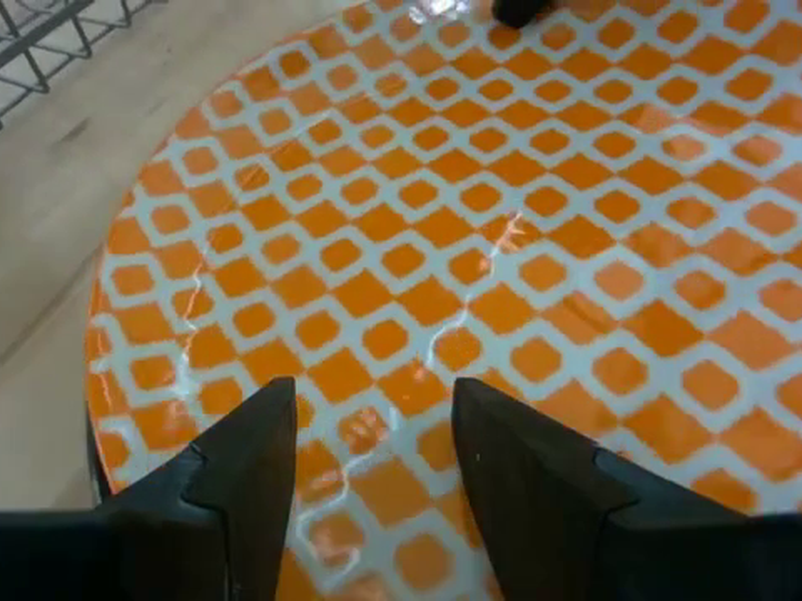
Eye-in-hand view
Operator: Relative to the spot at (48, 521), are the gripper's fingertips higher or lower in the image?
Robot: Higher
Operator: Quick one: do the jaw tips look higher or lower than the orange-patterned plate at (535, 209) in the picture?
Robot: Lower
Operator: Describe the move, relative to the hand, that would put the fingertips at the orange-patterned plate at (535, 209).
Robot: Right by 47 millimetres, up by 30 millimetres, forward by 53 millimetres
